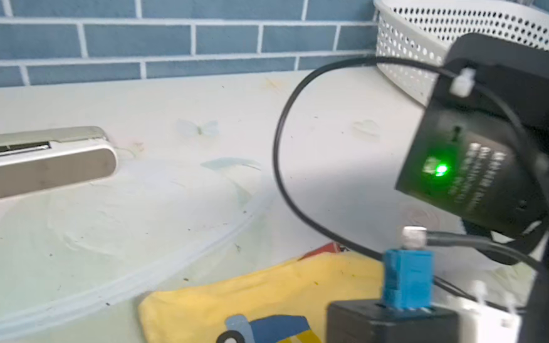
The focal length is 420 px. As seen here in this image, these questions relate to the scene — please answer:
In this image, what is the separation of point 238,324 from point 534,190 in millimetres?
188

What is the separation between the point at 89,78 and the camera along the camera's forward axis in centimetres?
52.8

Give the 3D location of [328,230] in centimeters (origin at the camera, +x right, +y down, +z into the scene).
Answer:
(4.5, 4.7, 34.1)

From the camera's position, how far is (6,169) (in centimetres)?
32.8

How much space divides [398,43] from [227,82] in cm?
22.8

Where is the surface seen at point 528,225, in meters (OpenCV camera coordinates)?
(0.096, 0.019, 0.149)

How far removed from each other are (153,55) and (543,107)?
0.484m

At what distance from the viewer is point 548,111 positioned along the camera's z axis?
13.7 cm

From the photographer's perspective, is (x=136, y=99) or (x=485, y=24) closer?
(x=136, y=99)

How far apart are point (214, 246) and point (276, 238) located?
0.160 ft

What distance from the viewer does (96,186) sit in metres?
0.359

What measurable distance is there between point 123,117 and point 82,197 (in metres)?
0.124

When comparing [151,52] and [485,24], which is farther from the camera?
[485,24]

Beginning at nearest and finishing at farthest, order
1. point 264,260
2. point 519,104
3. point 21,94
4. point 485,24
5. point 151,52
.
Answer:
point 519,104 → point 264,260 → point 21,94 → point 151,52 → point 485,24

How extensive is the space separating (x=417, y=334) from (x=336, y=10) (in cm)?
57.3

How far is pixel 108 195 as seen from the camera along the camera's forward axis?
0.351 meters

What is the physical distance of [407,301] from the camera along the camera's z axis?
0.388 feet

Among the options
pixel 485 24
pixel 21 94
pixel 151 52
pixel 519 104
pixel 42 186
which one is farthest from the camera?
pixel 485 24

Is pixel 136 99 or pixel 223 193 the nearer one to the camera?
pixel 223 193

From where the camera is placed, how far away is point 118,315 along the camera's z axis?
266mm

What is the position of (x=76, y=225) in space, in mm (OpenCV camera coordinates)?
(-144, 39, 323)

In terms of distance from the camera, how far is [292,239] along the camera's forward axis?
0.333 meters

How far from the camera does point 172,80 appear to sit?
52.4 centimetres
